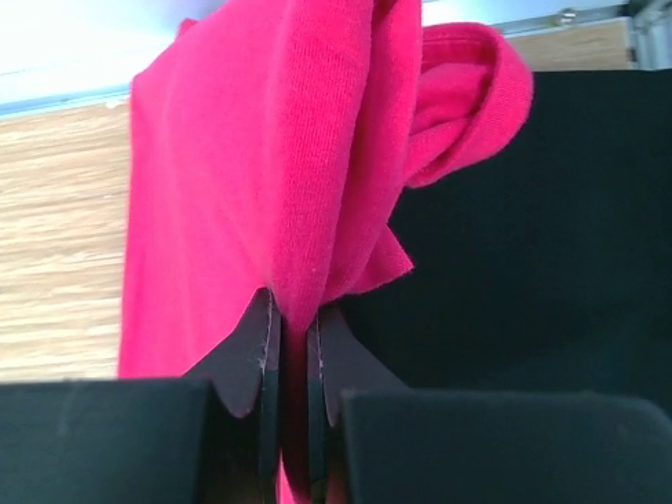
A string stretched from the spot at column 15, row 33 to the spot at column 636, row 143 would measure 33.8 centimeters.
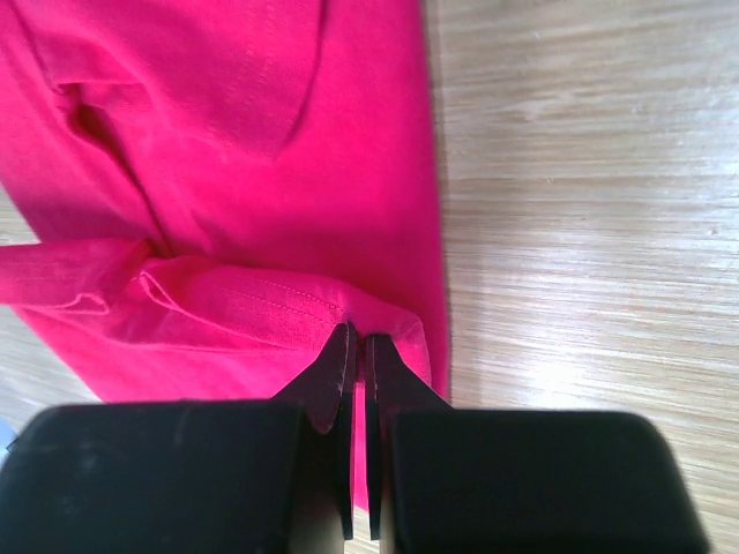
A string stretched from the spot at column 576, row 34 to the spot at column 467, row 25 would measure 2.7 centimeters.
